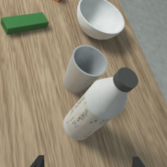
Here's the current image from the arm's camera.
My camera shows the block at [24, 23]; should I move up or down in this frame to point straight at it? Up.
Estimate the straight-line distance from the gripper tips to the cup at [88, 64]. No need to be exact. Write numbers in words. Twenty-nine centimetres.
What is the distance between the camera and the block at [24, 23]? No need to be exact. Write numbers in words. Forty-six centimetres.
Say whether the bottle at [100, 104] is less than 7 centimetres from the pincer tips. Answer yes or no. No.
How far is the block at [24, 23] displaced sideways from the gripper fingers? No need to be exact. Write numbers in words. Left by fourteen centimetres.
